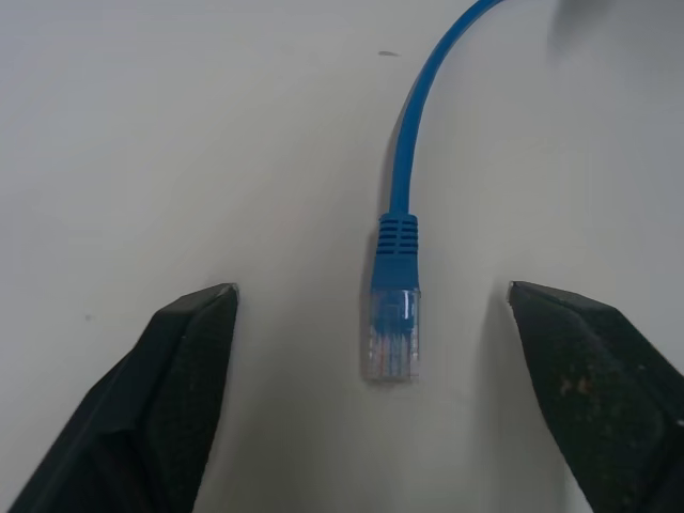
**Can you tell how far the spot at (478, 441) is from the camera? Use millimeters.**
97 millimeters

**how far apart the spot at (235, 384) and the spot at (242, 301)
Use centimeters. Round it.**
2 centimeters

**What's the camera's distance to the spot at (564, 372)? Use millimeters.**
77 millimeters

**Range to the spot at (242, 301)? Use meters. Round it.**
0.11 meters

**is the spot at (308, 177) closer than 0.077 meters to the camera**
nope

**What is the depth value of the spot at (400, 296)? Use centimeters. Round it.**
10 centimeters

